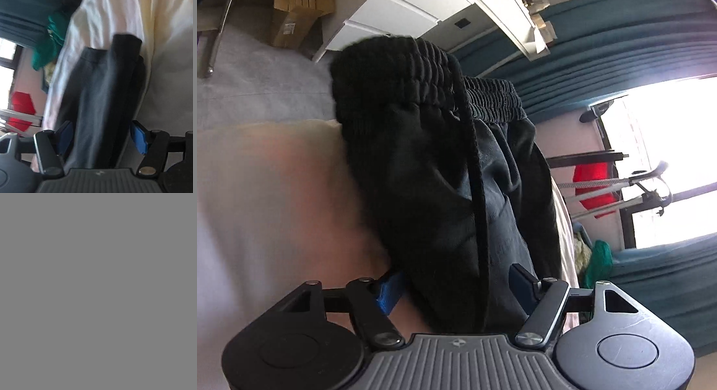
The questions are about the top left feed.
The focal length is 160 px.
Query: How far back from the lens is the spot at pixel column 1, row 87?
Result: 5.8ft
Query: As seen in the photo, which lies farther from the camera: the spot at pixel column 14, row 84 or the spot at pixel column 148, row 99?
Result: the spot at pixel column 14, row 84
Query: Report the depth value at the spot at pixel column 27, row 10.
Result: 4.6ft
Query: What distance separates the spot at pixel column 171, row 37 from the camera?
Result: 0.5ft
Query: How far are the spot at pixel column 1, row 87 and the spot at pixel column 14, row 84 from each other?
Result: 0.7ft
Query: what depth is the spot at pixel column 4, row 103 at
Result: 5.9ft
